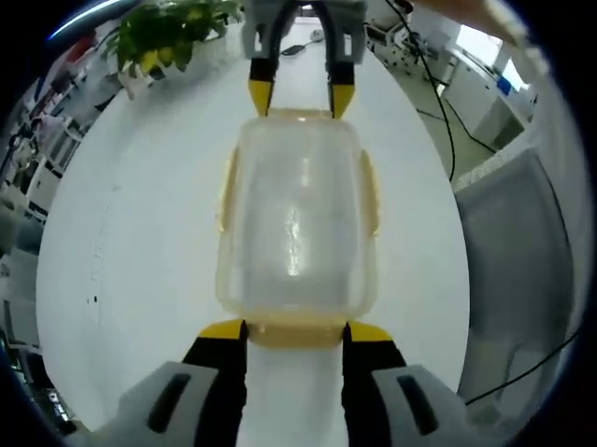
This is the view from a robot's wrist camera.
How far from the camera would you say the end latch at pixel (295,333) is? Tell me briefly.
The distance between the lens and the end latch at pixel (295,333) is 4.1 in.
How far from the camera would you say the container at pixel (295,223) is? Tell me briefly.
The distance between the lens and the container at pixel (295,223) is 6.9 in.
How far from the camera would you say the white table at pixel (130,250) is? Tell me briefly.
The distance between the lens and the white table at pixel (130,250) is 8.4 in.
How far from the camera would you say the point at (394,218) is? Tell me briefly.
The distance between the lens and the point at (394,218) is 9.0 in.
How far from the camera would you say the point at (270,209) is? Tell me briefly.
The distance between the lens and the point at (270,209) is 7.0 in.
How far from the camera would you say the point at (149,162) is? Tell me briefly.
The distance between the lens and the point at (149,162) is 10.8 in.
